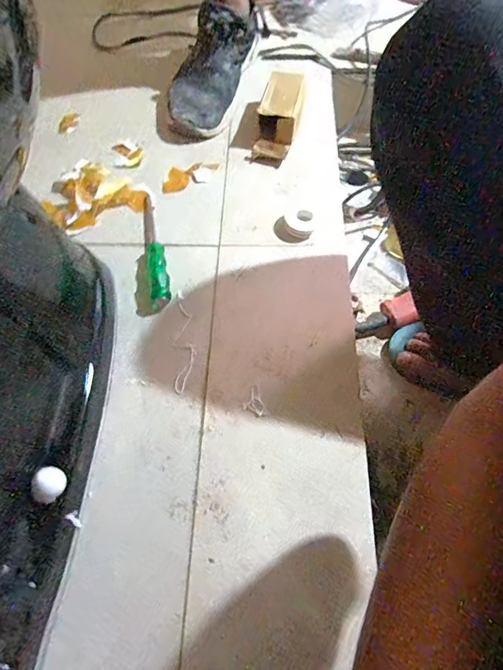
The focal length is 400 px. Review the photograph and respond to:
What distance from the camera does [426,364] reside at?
0.544 meters

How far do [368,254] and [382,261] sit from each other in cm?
2.4

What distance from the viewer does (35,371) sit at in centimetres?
39.3

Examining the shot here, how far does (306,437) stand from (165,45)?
762 mm

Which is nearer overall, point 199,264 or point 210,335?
point 210,335

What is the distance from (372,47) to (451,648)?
2.766ft

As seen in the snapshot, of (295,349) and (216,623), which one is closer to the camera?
(216,623)

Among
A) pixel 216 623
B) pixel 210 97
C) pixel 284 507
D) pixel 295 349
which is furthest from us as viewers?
pixel 210 97

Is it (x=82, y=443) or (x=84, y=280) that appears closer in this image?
(x=82, y=443)

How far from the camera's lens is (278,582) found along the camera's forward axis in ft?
1.155

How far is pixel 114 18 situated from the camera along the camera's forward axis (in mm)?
784

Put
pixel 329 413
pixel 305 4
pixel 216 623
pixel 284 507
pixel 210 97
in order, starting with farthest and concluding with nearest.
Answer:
pixel 305 4 > pixel 210 97 > pixel 329 413 > pixel 284 507 > pixel 216 623

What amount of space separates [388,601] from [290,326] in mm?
293

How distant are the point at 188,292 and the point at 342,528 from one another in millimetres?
311

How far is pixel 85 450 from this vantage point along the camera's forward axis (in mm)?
389

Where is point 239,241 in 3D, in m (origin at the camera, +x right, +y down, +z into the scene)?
(-0.016, -0.125, 0.534)

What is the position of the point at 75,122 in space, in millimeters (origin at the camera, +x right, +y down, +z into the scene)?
(-286, -346, 650)

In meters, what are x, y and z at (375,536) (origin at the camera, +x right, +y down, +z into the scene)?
(0.114, 0.185, 0.366)

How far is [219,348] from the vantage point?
46.2 cm

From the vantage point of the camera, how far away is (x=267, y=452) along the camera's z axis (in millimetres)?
403

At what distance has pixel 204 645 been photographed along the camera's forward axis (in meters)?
0.328

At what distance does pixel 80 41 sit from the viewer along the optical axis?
884mm

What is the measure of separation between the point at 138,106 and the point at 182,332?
0.443 metres
